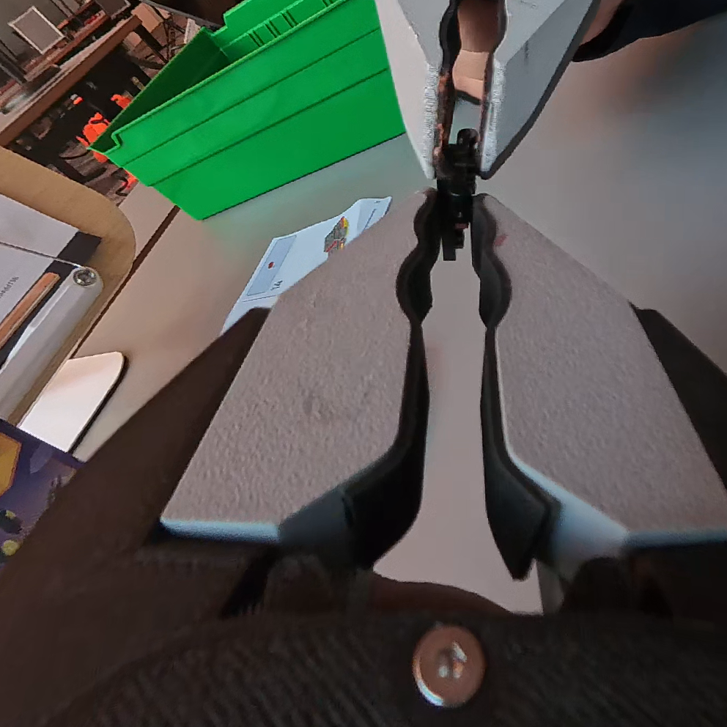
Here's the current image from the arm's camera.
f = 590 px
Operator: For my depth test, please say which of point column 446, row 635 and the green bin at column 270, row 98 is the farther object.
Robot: the green bin at column 270, row 98
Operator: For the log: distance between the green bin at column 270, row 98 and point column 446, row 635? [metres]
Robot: ~0.409 m
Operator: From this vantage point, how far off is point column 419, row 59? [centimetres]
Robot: ~13.3 cm
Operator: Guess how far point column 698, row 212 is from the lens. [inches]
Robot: ~8.2 in
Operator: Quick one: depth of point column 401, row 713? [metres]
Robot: ~0.053 m
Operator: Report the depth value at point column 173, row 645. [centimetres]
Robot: ~6.1 cm
